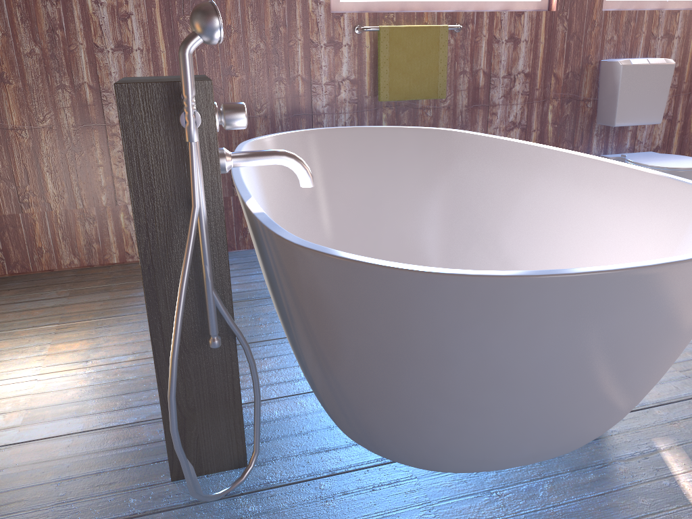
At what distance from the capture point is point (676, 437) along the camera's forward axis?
1615 millimetres

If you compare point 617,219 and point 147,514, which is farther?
point 617,219

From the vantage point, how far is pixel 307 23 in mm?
2927

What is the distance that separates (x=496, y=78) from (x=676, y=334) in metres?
2.38

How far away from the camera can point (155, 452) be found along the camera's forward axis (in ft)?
5.26

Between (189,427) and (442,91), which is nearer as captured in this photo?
(189,427)

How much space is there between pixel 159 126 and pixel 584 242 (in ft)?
4.54

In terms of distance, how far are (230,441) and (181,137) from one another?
76 centimetres

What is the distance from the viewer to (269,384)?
191 centimetres

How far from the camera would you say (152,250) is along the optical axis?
4.25ft

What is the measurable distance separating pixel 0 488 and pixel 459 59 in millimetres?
2773

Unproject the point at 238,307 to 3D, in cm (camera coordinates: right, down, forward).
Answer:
(-44, 20, 249)

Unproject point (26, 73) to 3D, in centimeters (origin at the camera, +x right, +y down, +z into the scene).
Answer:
(-143, -83, 268)

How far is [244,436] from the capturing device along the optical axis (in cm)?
151

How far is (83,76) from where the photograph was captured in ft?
9.00

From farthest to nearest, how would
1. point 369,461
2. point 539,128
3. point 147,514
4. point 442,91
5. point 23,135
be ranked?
point 539,128
point 442,91
point 23,135
point 369,461
point 147,514

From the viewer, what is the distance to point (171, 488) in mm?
1467

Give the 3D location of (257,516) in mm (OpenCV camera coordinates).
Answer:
(-204, 590, 1375)

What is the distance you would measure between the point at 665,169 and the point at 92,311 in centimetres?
284

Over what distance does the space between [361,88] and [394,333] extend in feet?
7.30

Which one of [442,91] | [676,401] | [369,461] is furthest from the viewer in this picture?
[442,91]

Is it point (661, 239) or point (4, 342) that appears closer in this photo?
point (661, 239)

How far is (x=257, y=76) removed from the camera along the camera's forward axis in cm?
294
